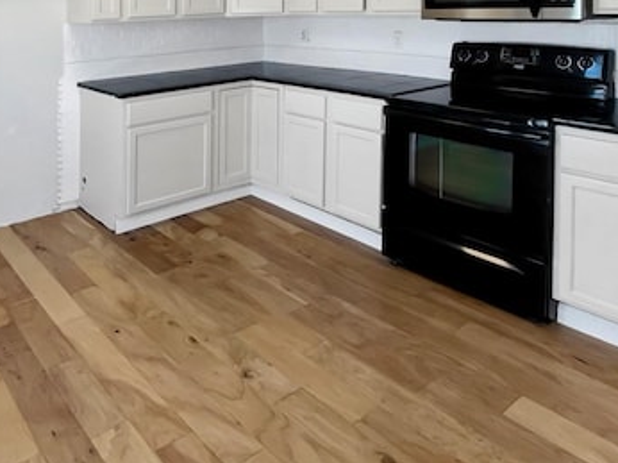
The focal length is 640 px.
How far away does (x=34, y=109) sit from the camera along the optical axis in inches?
165

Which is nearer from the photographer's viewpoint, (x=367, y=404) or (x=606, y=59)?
(x=367, y=404)

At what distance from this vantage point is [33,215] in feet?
14.3

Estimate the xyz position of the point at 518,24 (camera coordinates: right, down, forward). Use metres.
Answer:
(1.14, -1.14, 3.53)

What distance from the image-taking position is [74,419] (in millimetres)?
2288

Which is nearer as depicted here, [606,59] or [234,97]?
[606,59]

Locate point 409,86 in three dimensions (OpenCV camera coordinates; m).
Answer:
(0.59, -0.86, 3.82)

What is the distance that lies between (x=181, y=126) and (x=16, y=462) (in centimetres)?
262

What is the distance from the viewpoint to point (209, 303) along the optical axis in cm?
321

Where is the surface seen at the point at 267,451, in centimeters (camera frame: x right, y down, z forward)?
(-14, 72, 217)

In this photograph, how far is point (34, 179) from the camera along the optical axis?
4.31 meters

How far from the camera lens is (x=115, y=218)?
13.5 feet

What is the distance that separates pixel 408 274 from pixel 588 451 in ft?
4.87

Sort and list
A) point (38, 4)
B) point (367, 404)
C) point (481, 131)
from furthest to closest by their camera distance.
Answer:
point (38, 4)
point (481, 131)
point (367, 404)

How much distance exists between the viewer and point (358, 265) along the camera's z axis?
3.71 meters

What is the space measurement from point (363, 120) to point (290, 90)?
0.72m

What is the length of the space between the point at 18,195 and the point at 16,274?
3.23 ft

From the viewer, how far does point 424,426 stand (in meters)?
2.33

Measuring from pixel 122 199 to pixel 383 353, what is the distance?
82.6 inches

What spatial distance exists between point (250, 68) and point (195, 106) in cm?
87

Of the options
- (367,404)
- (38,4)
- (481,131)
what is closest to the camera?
(367,404)

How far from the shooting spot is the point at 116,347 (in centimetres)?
277

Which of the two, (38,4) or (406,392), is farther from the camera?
(38,4)
